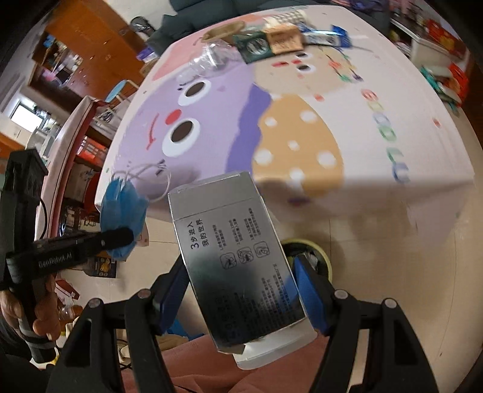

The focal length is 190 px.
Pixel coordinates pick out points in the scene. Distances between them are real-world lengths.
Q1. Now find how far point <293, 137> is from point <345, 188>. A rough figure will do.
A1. 3 inches.

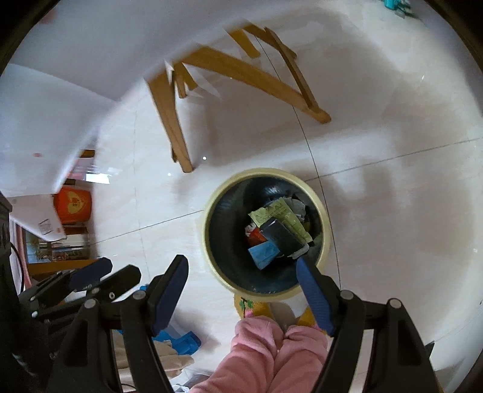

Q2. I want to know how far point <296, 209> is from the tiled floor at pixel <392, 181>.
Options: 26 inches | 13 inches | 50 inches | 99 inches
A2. 13 inches

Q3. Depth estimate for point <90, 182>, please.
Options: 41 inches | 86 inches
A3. 41 inches

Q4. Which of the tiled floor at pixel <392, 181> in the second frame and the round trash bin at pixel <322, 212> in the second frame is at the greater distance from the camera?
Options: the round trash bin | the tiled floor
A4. the tiled floor

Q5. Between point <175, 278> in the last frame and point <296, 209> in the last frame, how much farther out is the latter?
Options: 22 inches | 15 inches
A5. 15 inches

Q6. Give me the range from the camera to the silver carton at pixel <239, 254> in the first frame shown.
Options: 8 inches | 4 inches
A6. 4 inches

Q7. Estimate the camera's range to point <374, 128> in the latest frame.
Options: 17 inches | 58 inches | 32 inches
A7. 17 inches

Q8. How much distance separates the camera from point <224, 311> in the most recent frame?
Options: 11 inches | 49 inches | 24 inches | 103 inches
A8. 24 inches

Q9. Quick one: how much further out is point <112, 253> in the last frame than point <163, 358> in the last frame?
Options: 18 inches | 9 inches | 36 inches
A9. 18 inches

